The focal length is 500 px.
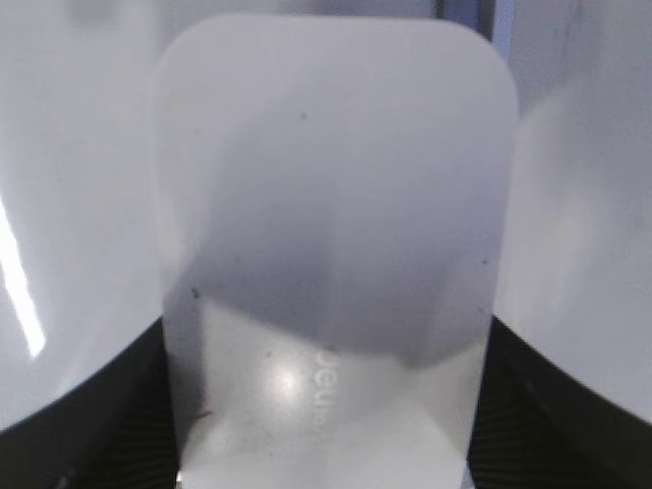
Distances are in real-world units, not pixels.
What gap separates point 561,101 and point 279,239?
9.7 centimetres

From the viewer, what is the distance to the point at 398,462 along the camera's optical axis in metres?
0.107

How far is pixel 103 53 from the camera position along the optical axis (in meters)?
0.123

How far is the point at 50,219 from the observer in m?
0.142

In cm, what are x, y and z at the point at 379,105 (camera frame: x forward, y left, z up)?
(8.4, -0.9, 2.0)

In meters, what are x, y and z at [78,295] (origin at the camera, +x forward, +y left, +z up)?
(0.153, 0.076, -0.021)

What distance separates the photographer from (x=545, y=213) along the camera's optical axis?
15.5 cm

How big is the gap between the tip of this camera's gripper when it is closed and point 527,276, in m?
0.080

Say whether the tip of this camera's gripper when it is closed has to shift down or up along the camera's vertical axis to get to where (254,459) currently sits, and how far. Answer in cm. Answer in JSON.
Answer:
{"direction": "down", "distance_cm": 2.3}

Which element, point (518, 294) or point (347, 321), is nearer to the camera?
point (347, 321)

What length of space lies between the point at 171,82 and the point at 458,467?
3.78 inches

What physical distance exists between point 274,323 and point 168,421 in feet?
0.088

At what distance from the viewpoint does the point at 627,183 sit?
15.2 centimetres

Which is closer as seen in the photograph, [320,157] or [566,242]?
[320,157]

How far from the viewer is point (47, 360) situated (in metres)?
0.162

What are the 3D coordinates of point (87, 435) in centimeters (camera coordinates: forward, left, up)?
(6.8, 3.2, -2.8)

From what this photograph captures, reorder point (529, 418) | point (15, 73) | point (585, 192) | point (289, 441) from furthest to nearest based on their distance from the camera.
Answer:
point (585, 192)
point (15, 73)
point (289, 441)
point (529, 418)

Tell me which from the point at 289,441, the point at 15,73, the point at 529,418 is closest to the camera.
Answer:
the point at 529,418

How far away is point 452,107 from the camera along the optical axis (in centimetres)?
8.5

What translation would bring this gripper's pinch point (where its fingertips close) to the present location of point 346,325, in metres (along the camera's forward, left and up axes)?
(-0.026, -0.005, 0.007)

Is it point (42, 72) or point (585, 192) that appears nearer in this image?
point (42, 72)

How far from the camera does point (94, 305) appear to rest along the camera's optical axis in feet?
0.506

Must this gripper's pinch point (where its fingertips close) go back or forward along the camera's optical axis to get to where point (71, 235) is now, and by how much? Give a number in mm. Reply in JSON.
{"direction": "forward", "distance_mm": 23}

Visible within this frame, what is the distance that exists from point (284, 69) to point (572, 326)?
14.3cm

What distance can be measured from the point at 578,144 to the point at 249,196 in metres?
0.106

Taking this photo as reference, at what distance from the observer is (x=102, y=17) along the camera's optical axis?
119 mm

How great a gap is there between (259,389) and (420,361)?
0.032 m
